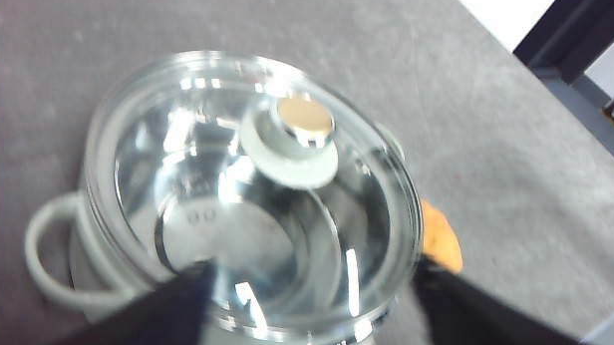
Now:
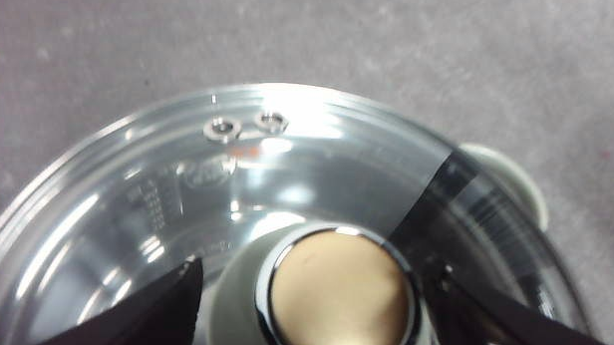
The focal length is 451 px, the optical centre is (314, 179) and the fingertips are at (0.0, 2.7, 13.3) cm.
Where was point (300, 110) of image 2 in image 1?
[280, 75]
